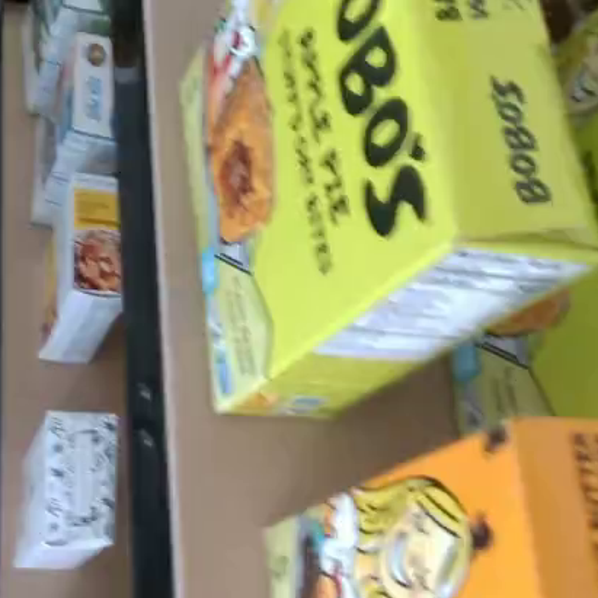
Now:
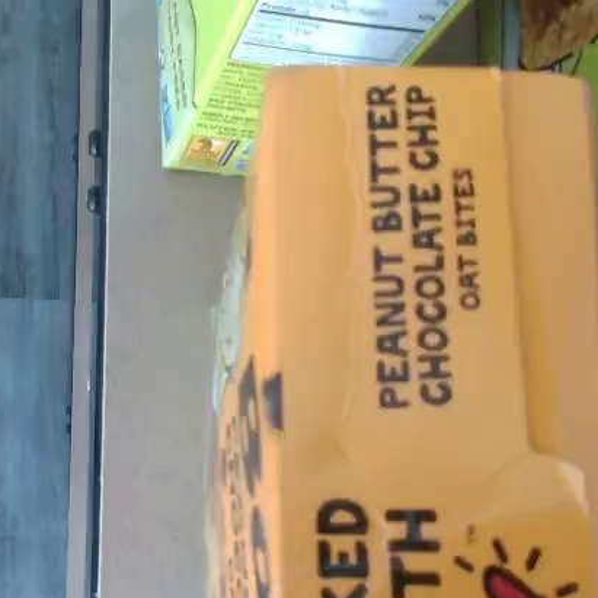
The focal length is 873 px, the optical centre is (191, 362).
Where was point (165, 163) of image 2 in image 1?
[217, 409]
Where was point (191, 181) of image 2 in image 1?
[239, 422]
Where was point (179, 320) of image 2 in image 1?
[240, 540]
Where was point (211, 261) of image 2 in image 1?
[261, 488]
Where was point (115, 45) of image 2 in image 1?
[169, 313]
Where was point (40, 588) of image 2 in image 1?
out of view
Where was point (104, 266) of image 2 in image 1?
[168, 494]
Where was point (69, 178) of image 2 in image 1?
out of view
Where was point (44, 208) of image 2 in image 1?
out of view
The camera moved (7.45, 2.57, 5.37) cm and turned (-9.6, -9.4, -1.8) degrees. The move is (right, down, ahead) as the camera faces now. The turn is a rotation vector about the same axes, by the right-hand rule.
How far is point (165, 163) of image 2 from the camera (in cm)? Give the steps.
Match in image 1: (217, 409)
Lens distortion: small
Without the rotation = (217, 409) rotated by (9.6, 9.4, 1.8) degrees = (364, 265)
Parallax in x = 364 − 165 = 199 px
Pixels from centre = 364 − 191 = 173 px
Depth = (focal length × move right − pixels from centre × move ahead) / parallax = (873 × 7.45 − 173 × 5.37) / 199 = (6503.85 − 929.01) / 199 = 5574.84 / 199 = 28.0 cm
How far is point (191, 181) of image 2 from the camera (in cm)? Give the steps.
Match in image 1: (239, 422)
Lens distortion: small
Without the rotation = (239, 422) rotated by (9.6, 9.4, 1.8) degrees = (386, 279)
Parallax in x = 386 − 191 = 195 px
Pixels from centre = 386 − 191 = 195 px
Depth = (focal length × move right − pixels from centre × move ahead) / parallax = (873 × 7.45 − 195 × 5.37) / 195 = (6503.85 − 1047.15) / 195 = 5456.7 / 195 = 28.0 cm
